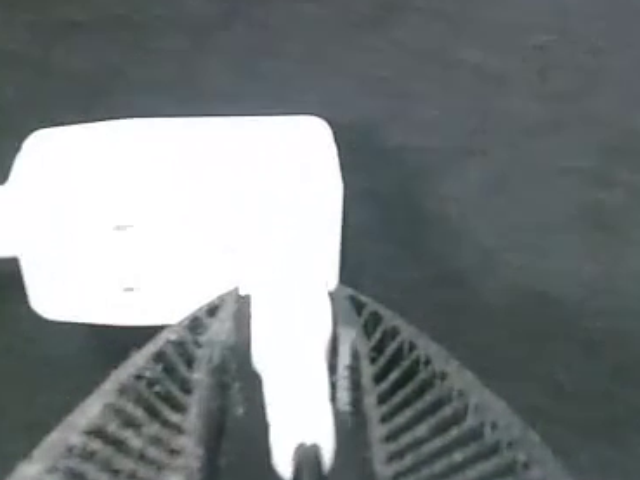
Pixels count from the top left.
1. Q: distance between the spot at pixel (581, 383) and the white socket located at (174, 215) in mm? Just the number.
75
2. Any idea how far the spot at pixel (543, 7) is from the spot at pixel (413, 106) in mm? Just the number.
26
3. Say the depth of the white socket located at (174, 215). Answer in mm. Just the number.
129
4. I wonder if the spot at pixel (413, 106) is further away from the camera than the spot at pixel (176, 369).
yep
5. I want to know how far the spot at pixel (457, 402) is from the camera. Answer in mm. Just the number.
101
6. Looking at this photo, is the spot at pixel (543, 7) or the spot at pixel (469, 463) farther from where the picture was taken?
spot at pixel (543, 7)
